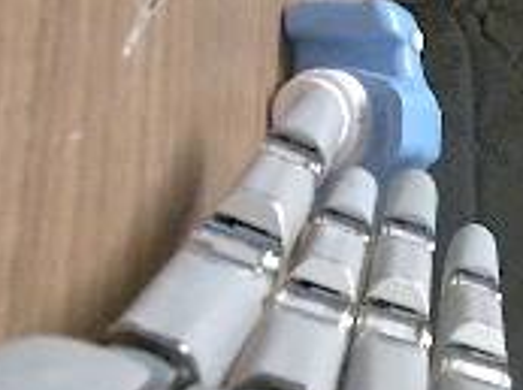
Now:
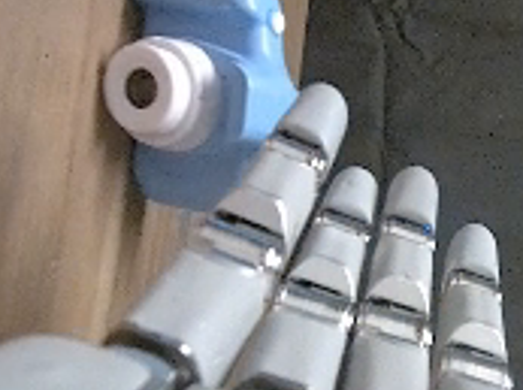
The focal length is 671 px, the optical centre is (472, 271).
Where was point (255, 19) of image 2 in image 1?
[399, 41]
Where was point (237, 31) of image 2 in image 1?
[383, 54]
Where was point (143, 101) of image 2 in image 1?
hidden
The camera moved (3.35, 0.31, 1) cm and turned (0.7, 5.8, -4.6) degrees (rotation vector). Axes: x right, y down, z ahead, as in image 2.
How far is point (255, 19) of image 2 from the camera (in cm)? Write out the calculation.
Match in image 1: (399, 41)
Lens distortion: small, but non-square pixels can throw off triangulation
Estimated depth ≈ 26.5 cm
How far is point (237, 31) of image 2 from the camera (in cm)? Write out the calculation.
Match in image 1: (383, 54)
Lens distortion: small, but non-square pixels can throw off triangulation
Estimated depth ≈ 26.5 cm
